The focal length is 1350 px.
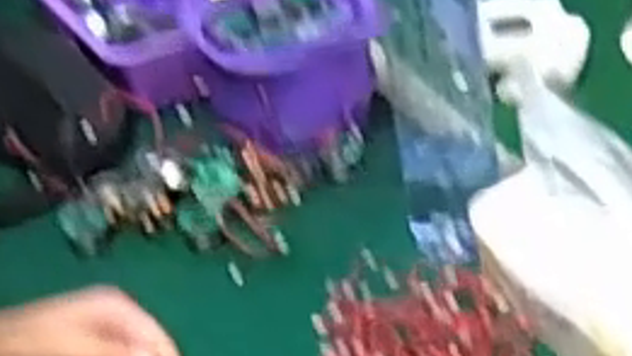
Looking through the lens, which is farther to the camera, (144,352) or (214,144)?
(214,144)

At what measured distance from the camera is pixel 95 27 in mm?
1182

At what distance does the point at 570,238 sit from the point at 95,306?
0.269 m

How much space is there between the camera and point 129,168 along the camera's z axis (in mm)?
992

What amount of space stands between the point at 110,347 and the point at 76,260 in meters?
0.268

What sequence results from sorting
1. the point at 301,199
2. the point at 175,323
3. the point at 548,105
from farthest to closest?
1. the point at 301,199
2. the point at 175,323
3. the point at 548,105

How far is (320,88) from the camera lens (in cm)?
99.8

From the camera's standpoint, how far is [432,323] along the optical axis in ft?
2.738

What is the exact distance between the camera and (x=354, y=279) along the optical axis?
0.883 metres

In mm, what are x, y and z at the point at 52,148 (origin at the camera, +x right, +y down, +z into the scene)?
(-194, -21, 999)

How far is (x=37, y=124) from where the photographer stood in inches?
39.77

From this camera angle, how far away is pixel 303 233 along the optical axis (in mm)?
941

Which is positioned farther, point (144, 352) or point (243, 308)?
point (243, 308)

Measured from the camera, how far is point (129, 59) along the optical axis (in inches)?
43.34

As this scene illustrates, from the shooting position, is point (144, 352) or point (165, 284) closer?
point (144, 352)

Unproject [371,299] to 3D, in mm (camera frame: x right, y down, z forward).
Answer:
(36, 78, 864)

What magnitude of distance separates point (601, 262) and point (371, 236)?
0.692 ft

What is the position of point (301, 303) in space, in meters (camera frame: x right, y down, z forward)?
(-0.009, 0.081, 0.861)

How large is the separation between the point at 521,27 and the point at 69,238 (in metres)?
0.413

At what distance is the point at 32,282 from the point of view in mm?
936

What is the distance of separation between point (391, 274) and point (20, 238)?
10.68 inches

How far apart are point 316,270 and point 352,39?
0.205 metres

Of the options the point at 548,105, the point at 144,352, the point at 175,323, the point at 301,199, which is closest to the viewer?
the point at 144,352
